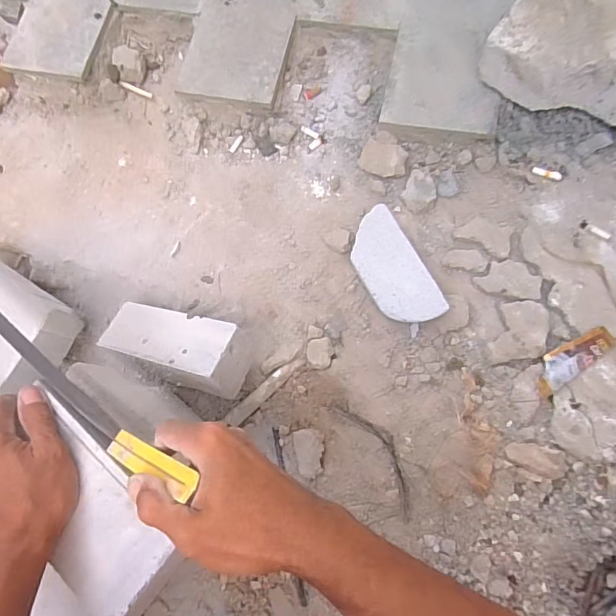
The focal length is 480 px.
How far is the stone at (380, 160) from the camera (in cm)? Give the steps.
Endpoints: (359, 155), (406, 168)
True size: about 6.6 cm
Size in pixels = sqrt((406 - 359)^2 + (168 - 155)^2) = 49 px
Distance from the camera = focal length * true size / size in pixels = 480 * 6.6 / 49 = 64.7 cm
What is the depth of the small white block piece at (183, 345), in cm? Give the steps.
Endpoints: (107, 326), (249, 367)
True size: about 18.8 cm
Size in pixels = sqrt((249 - 107)^2 + (367 - 326)^2) = 148 px
Distance from the camera = focal length * true size / size in pixels = 480 * 18.8 / 148 = 61.0 cm
